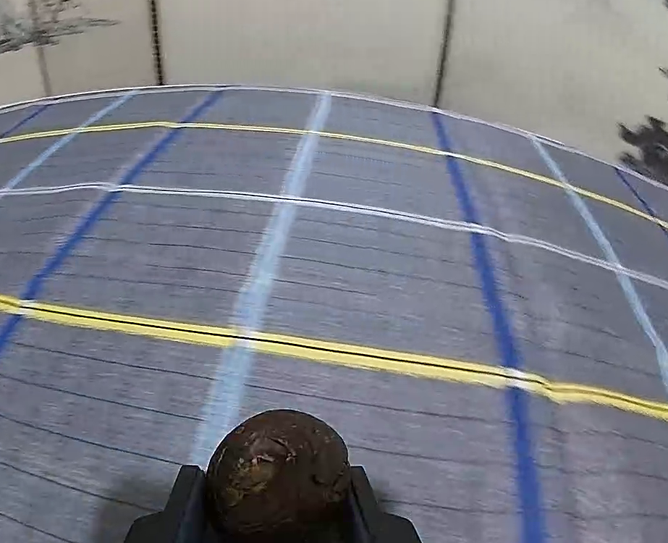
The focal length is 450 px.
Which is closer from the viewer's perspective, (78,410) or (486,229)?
(78,410)

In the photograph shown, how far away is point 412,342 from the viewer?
0.169 m

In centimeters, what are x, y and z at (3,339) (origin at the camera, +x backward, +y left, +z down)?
(-14.7, 13.7, 2.2)

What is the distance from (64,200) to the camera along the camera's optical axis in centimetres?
23.6

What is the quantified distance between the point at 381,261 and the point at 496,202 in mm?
116

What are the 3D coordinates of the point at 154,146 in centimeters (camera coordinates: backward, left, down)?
(-29.8, 12.6, -9.6)

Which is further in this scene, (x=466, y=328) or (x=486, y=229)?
(x=486, y=229)

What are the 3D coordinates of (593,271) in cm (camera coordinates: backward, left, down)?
(-23.2, -15.4, -0.8)

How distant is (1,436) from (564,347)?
0.228 meters

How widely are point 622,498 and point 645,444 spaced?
0.032 meters

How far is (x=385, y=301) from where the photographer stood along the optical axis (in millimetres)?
185

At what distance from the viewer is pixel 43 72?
906mm

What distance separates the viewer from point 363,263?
204 millimetres

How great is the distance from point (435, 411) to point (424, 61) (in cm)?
68.8

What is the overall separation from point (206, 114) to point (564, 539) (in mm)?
375

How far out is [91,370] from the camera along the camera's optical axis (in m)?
0.141

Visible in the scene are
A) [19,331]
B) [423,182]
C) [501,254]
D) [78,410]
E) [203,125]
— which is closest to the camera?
[78,410]

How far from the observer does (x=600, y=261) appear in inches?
9.55

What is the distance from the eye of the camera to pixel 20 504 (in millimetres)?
97

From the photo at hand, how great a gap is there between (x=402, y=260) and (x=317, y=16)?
62.0 centimetres

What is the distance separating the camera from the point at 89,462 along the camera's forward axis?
0.113 metres

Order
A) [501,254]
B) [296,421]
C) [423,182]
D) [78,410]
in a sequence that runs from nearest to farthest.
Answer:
[296,421], [78,410], [501,254], [423,182]

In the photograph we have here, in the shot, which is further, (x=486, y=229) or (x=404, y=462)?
(x=486, y=229)
